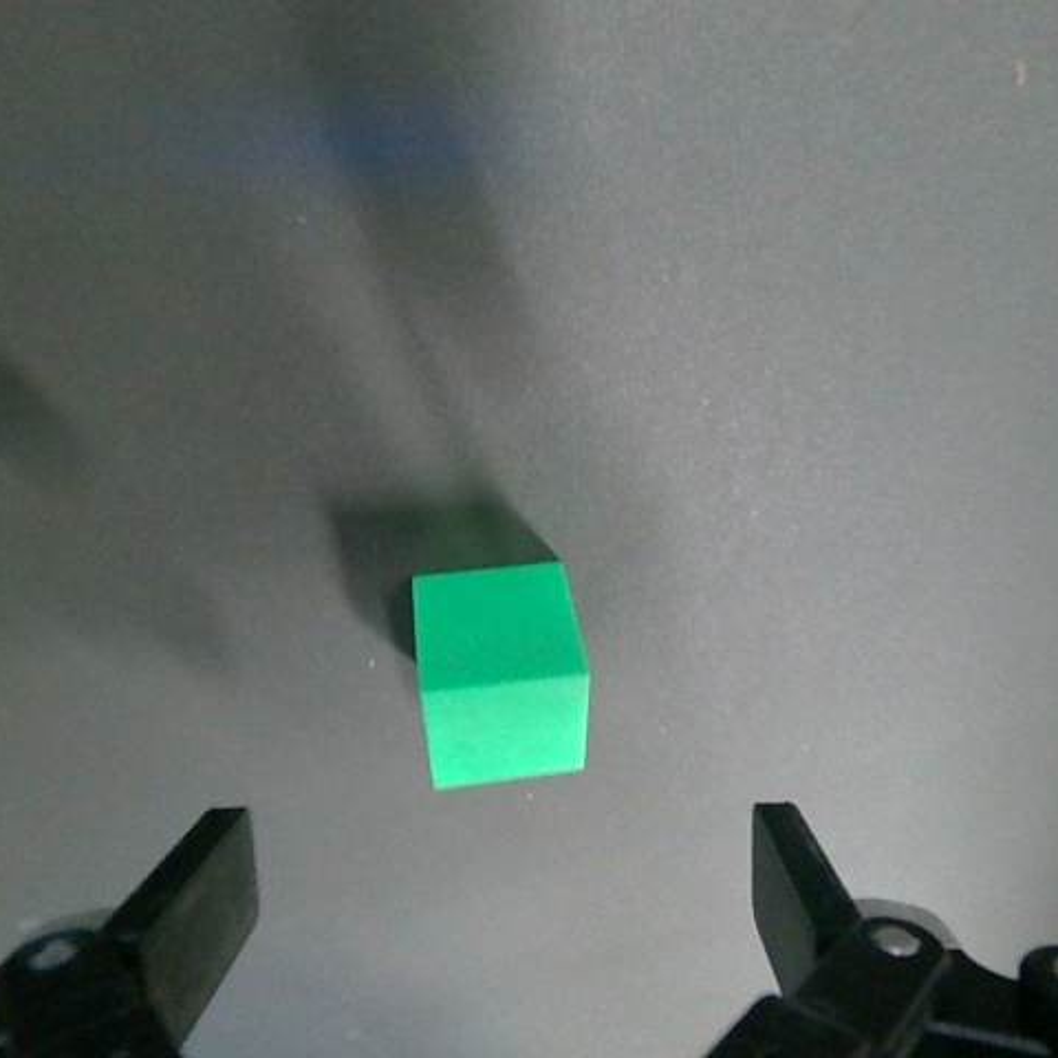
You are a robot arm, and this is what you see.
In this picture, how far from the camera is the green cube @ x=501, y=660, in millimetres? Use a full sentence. Relative to the camera, the green cube @ x=501, y=660 sits at a depth of 178 mm.
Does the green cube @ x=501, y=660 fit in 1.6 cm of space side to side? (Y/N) N
